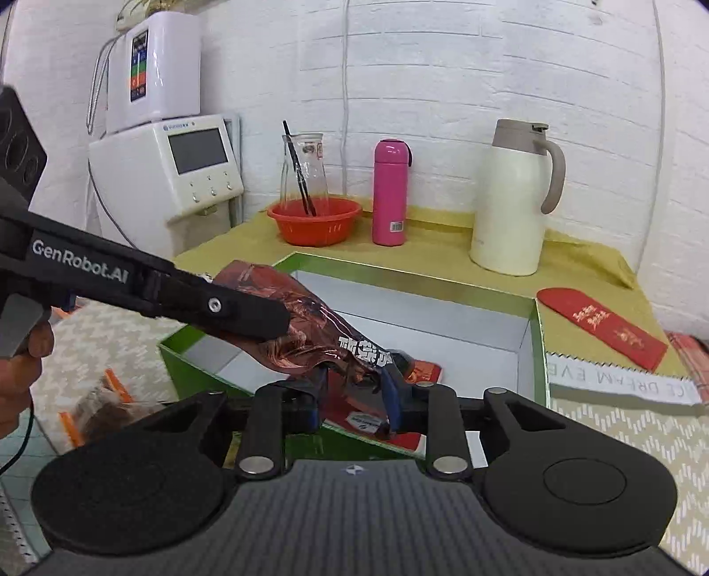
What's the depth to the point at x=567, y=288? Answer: around 466 millimetres
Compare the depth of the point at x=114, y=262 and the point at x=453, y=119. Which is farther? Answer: the point at x=453, y=119
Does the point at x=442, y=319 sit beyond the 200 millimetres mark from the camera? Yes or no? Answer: yes
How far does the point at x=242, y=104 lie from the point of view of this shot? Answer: around 713 millimetres
